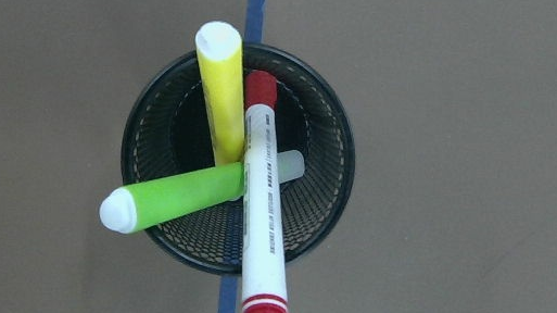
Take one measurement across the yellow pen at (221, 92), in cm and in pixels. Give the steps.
Real size ≈ 1.5 cm
Endpoints: (205, 93), (243, 92)
Size in pixels = √((243 − 205)² + (93 − 92)²) = 38 px
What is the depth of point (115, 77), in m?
0.289
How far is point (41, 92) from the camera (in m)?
0.289
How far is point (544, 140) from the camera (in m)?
0.293
